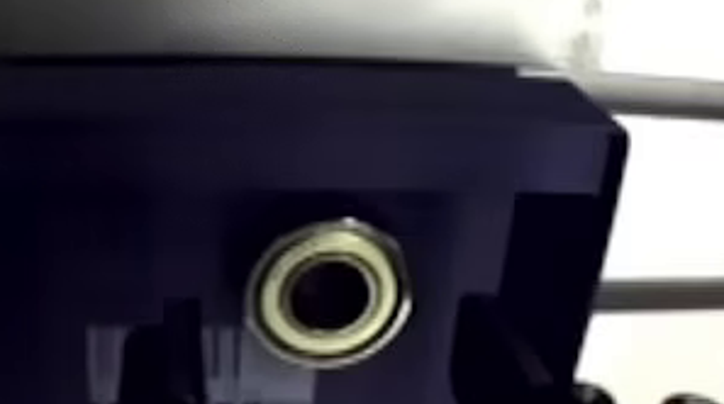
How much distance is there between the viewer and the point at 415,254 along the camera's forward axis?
0.652 ft

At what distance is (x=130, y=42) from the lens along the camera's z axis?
17.4 centimetres

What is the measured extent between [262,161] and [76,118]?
0.105ft

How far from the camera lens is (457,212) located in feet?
0.643

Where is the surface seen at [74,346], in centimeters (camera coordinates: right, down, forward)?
(-6.1, 3.1, 19.1)

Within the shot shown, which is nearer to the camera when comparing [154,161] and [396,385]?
[154,161]

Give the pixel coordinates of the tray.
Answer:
(45, 186)

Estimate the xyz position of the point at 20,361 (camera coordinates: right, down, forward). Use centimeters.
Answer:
(-7.3, 3.4, 18.9)

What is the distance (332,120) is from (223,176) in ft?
0.069

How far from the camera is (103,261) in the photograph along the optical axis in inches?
7.25

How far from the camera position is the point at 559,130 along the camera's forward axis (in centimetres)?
16.7

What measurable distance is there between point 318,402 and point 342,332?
29mm

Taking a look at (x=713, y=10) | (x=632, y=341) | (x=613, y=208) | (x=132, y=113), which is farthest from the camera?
(x=632, y=341)

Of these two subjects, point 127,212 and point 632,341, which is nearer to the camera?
point 127,212

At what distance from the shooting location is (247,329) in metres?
0.194

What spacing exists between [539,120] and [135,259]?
8.4cm

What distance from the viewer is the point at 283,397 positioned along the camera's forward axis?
207 millimetres

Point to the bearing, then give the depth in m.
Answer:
[330,293], 0.190 m

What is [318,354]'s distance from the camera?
191 mm
